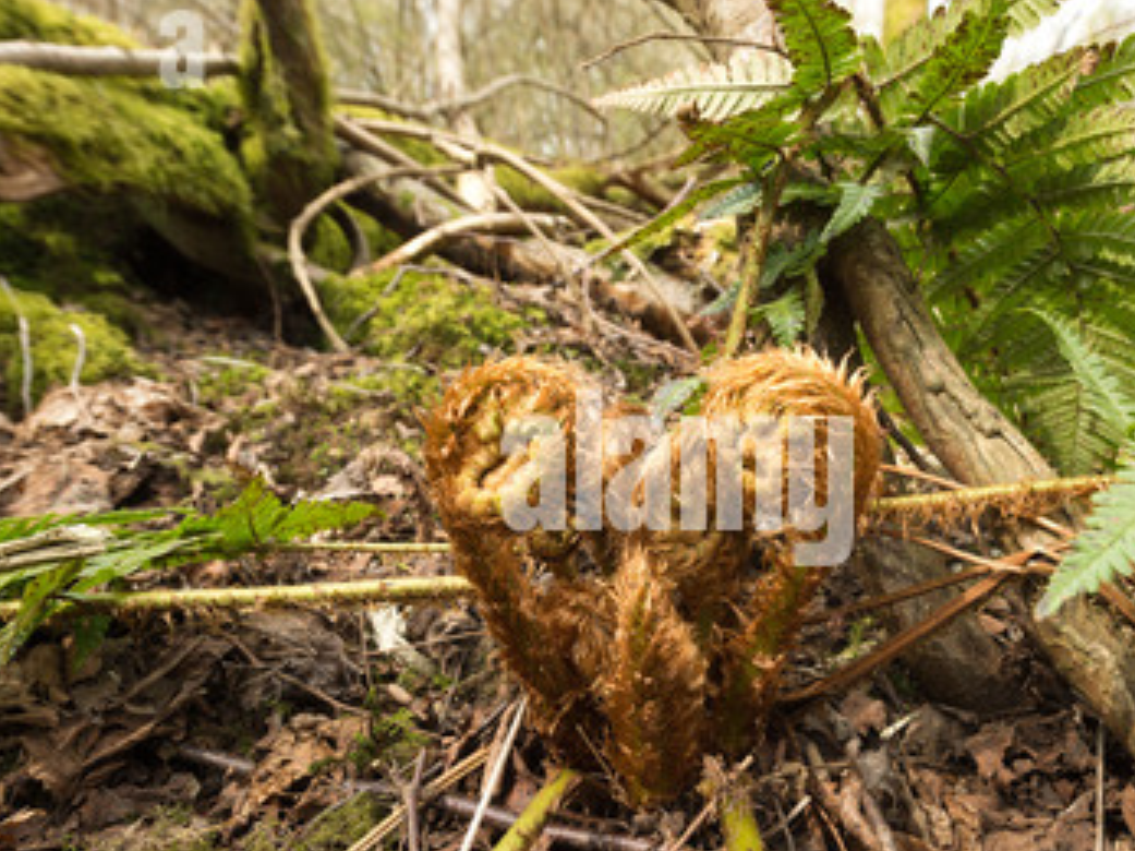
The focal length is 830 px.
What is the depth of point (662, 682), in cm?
21.1
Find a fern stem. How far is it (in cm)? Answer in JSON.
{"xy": [1041, 495], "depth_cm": 24.8}
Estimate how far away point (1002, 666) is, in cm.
28.5
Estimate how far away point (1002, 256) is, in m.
0.302
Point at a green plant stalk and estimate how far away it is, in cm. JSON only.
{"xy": [763, 230], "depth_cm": 29.1}
